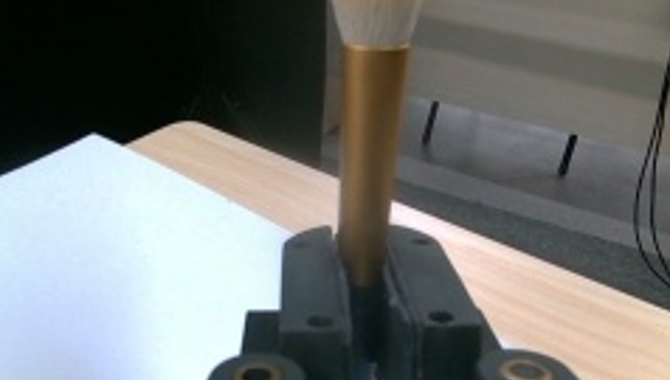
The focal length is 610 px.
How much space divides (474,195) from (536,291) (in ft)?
4.51

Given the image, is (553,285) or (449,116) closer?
(553,285)

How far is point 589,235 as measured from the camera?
5.080 ft

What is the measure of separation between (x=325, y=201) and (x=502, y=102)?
1133 millimetres

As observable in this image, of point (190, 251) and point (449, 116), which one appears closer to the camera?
point (190, 251)

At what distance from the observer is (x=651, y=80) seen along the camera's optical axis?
4.241 ft

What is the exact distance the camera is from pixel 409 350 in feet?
0.25

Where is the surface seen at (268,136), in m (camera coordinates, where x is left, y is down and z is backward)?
(0.149, -0.117, -1.368)

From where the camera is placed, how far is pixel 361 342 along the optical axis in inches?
3.77

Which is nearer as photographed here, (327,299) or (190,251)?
(327,299)

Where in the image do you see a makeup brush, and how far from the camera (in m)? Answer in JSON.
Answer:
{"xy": [373, 116], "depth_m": 0.085}

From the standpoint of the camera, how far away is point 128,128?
41.60 inches

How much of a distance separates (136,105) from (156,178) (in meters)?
0.62

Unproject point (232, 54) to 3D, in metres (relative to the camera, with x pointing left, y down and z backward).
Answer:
(0.200, -0.259, -1.198)

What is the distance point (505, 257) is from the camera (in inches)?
16.57

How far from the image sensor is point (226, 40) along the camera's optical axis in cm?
117.8

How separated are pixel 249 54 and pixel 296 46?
5.58 inches

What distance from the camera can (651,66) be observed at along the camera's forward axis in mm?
1280
